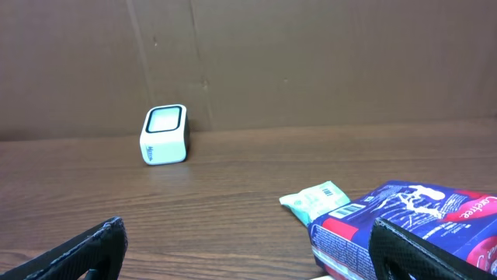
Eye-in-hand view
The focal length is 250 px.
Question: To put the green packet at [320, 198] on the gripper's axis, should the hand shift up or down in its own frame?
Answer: down

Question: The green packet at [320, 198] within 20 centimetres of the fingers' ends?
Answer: no

